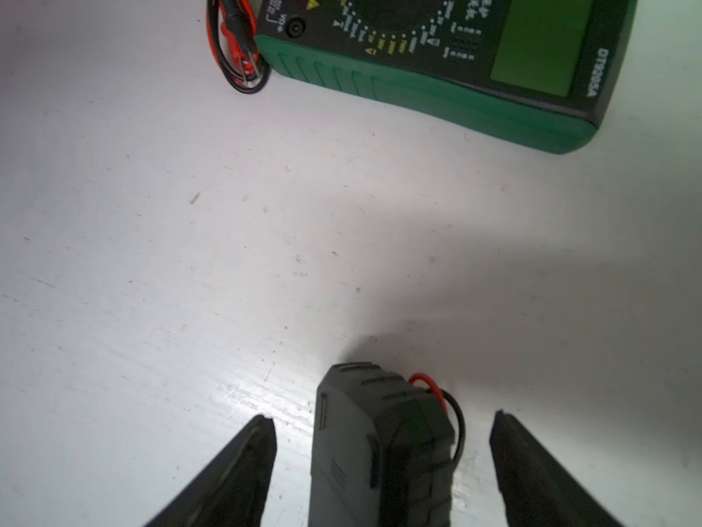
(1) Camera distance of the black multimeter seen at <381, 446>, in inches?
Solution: Roughly 4 inches.
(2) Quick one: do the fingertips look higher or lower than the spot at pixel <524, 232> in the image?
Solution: The fingertips are lower in the image.
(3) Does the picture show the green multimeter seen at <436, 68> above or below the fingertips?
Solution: In the picture, the green multimeter seen at <436, 68> is above the fingertips.
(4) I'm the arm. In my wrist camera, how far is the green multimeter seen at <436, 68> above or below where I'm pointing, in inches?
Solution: 4 inches up.
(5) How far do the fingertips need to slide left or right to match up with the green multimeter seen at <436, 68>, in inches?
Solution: 1 inch to the right.
